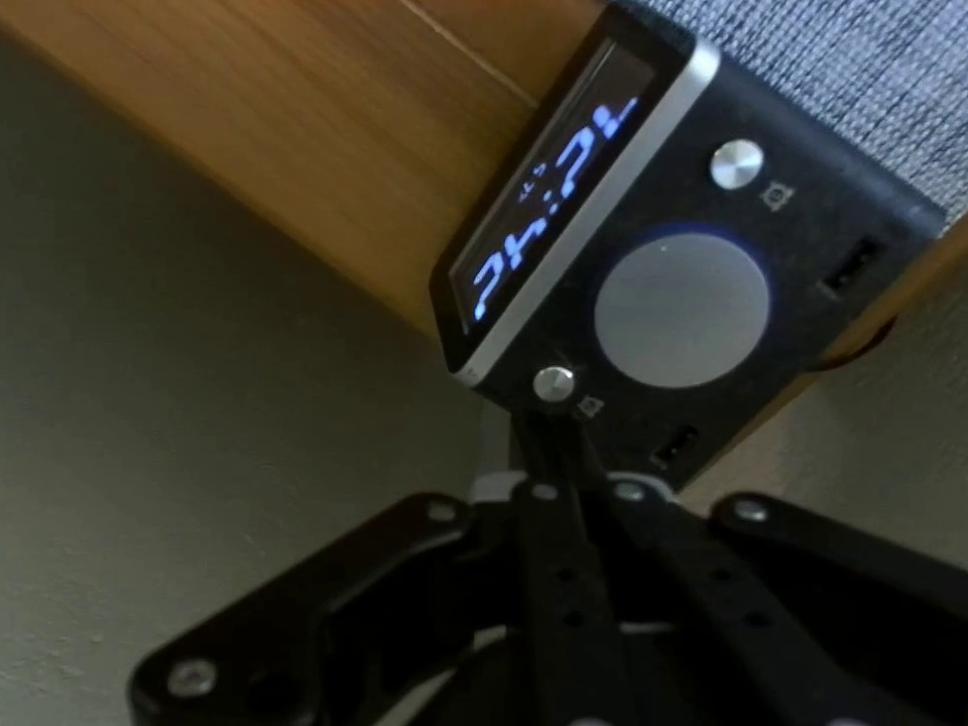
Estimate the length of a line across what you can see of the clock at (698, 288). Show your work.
Physical size ≈ 10.2 cm
Edges: (505, 159), (812, 364)
Size in the image = √((812 - 505)² + (364 - 159)²) = 369 px
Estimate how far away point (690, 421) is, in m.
0.19
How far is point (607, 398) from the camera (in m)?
0.19
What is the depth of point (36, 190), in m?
0.54
